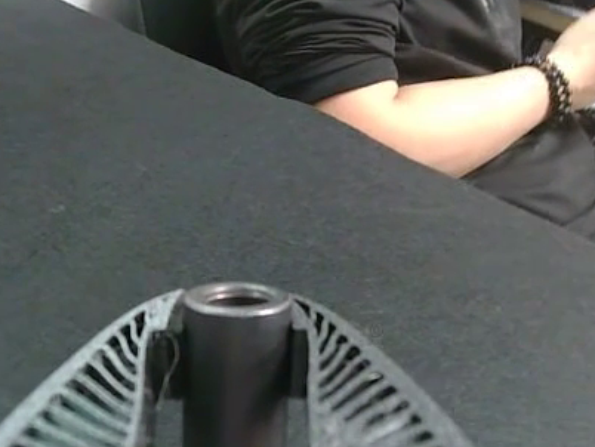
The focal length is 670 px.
How far is the black sleeve @ (237, 413) from the surface at (424, 36)? About 555 mm.
What's the z-distance of the surface at (119, 441) from the camera? The depth is 93 mm.
The black sleeve @ (237, 413) or the surface at (363, 92), which one's closer? I'd say the black sleeve @ (237, 413).
Which of the surface at (101, 34) or the surface at (82, 194) is the shorter distance from the camera? The surface at (82, 194) is nearer.
Report the depth value at the surface at (508, 293). It's about 331 mm away.
